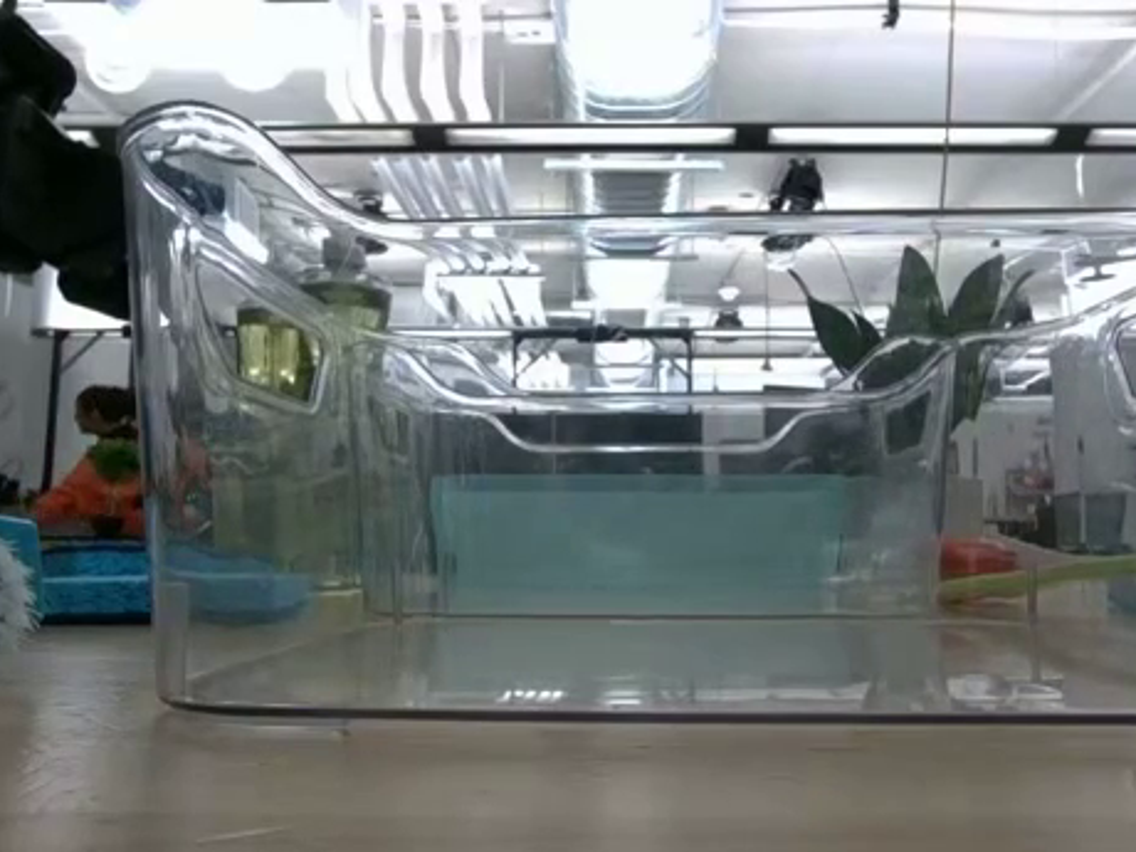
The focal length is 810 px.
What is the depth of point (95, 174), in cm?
34.7
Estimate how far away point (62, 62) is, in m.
0.385
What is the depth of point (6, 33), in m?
0.355
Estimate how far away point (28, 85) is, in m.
0.374
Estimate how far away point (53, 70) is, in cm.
38.3
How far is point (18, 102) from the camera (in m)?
0.332
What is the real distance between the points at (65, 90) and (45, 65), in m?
0.016
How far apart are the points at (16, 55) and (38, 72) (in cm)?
1.3
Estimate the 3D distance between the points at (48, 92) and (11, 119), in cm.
7.1
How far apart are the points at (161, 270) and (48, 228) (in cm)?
11.5
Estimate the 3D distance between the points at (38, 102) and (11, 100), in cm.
6.2
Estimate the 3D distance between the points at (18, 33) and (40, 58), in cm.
1.5
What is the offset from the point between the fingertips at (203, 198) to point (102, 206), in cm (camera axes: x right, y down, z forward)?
-3.5, 0.8, -1.6
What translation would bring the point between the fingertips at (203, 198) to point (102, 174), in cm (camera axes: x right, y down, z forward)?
-3.7, -0.7, -1.3
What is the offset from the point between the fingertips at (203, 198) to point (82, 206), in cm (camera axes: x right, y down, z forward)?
-4.3, 0.8, -1.8
